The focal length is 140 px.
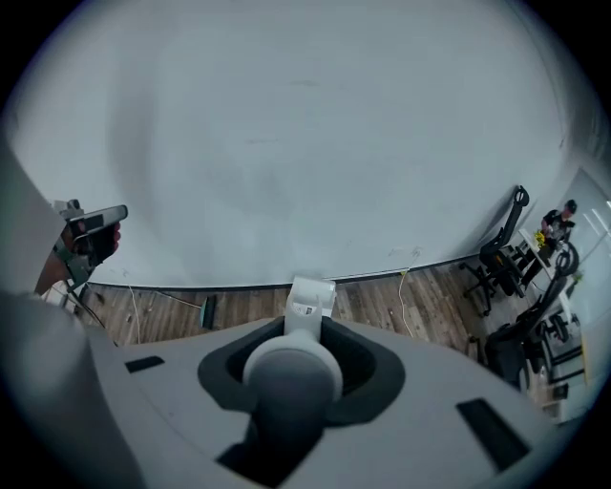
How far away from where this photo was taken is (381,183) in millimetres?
519

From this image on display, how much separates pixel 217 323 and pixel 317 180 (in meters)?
1.138

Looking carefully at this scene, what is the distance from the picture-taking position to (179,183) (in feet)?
1.348

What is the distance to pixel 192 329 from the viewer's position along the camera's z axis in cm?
83.3

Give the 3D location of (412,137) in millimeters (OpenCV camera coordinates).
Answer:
(378, -390, 371)

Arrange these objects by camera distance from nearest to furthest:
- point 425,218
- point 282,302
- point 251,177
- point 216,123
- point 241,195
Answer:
1. point 216,123
2. point 251,177
3. point 241,195
4. point 425,218
5. point 282,302

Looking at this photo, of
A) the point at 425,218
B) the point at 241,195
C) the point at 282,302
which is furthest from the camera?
the point at 282,302

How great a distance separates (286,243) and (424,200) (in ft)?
2.416

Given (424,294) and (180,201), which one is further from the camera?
(424,294)

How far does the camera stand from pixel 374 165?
1.509 ft

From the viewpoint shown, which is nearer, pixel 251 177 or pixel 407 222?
pixel 251 177

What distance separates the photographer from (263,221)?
60.5cm

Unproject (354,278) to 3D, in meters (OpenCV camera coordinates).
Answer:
(0.379, 0.255, 1.098)

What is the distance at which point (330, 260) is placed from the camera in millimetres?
885

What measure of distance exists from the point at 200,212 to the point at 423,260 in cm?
158.2

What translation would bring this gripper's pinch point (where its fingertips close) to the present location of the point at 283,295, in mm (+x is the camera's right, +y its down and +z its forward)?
(-174, 322, 951)

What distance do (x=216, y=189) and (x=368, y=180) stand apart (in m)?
0.580

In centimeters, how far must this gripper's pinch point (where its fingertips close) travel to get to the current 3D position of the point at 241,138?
49.2

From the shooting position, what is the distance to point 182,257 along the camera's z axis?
702 mm

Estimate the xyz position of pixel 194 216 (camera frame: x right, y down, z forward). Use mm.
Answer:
(-488, -130, 525)

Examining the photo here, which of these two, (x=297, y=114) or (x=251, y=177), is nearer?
(x=297, y=114)

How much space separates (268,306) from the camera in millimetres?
1002

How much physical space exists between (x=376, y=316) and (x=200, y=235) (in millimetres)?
1243

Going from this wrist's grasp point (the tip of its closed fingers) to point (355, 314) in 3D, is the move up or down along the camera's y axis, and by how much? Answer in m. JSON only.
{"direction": "down", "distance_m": 0.450}

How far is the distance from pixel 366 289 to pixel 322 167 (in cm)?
99.1

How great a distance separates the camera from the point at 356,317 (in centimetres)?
96.0

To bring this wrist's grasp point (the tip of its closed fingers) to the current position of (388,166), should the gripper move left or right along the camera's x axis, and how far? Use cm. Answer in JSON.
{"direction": "right", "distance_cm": 31.4}
